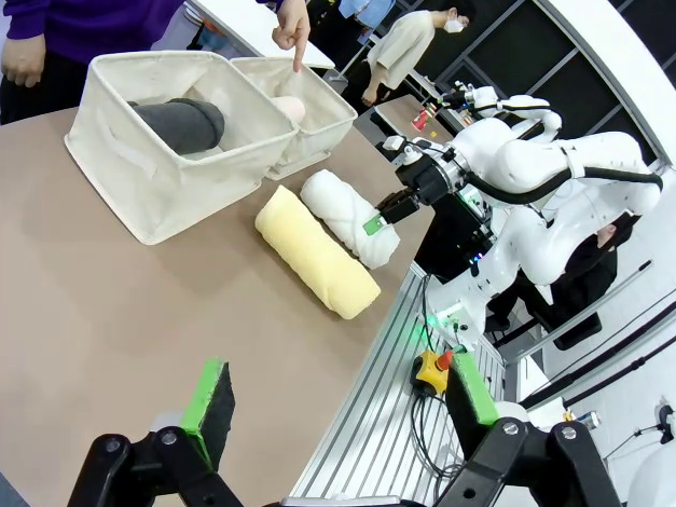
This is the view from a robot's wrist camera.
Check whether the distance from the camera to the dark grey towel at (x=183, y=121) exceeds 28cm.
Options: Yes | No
Yes

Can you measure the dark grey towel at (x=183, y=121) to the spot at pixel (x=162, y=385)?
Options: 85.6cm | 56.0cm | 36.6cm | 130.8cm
36.6cm

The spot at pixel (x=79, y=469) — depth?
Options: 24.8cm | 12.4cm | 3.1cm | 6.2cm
24.8cm

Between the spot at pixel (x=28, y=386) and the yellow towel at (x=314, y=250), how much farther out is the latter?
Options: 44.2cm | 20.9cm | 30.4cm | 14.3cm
30.4cm

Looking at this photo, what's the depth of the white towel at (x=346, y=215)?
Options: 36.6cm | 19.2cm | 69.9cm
69.9cm

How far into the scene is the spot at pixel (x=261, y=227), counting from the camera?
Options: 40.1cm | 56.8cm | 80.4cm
56.8cm

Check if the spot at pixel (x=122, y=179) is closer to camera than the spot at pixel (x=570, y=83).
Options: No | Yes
Yes

